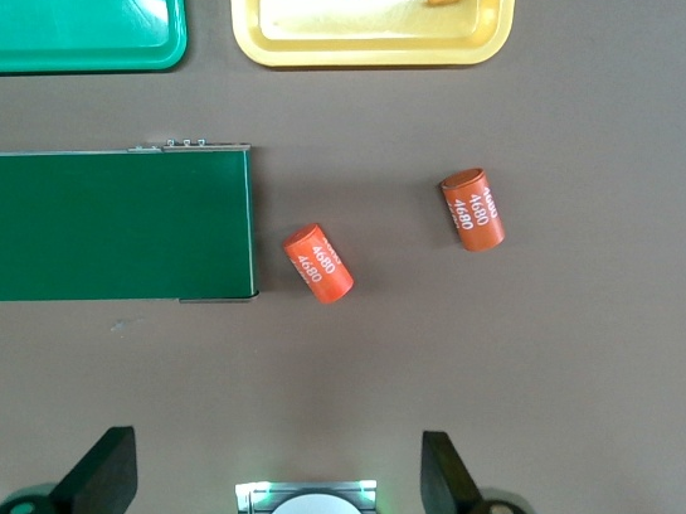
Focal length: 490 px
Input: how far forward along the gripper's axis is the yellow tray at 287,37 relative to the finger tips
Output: 0.351 metres
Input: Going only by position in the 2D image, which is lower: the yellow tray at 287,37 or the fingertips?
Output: the fingertips
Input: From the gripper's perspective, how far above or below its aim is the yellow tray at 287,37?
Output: 0.248 metres up
